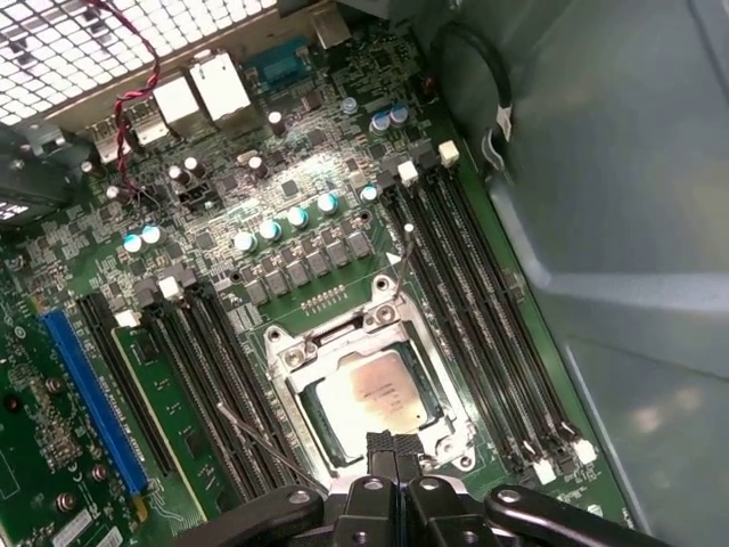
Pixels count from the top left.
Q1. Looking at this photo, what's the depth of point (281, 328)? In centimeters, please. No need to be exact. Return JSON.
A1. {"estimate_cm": 21}

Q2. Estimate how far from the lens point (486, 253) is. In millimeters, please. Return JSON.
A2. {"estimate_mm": 214}

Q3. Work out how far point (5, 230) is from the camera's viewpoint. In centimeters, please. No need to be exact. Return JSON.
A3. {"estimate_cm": 20}

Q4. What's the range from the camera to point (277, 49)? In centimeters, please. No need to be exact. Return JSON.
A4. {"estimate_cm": 20}

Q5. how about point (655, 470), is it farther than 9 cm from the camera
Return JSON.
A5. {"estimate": true}

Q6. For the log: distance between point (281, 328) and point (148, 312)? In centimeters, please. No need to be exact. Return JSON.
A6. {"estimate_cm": 6}

